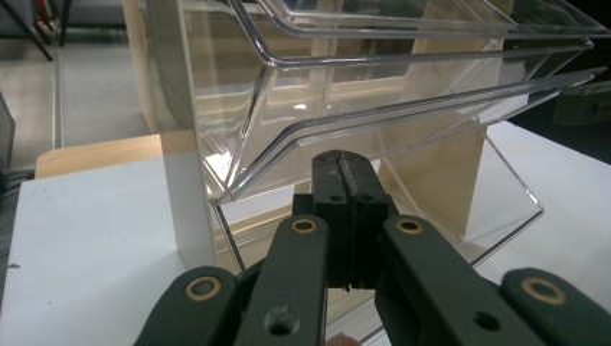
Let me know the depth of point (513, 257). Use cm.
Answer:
32.6
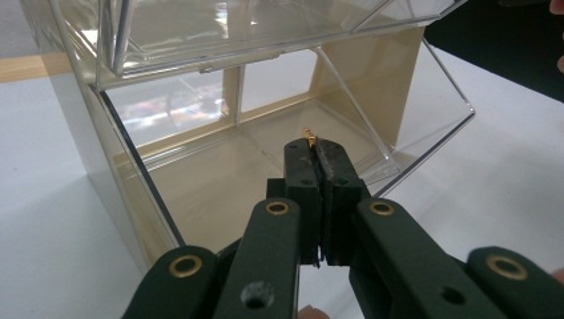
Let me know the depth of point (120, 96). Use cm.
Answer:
30.3
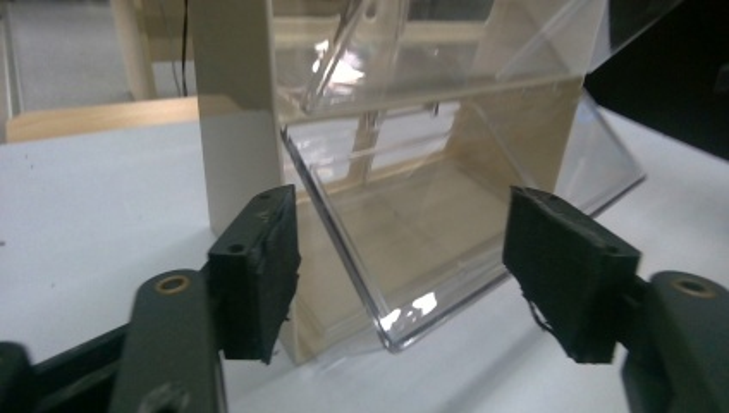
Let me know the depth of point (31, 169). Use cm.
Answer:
28.8
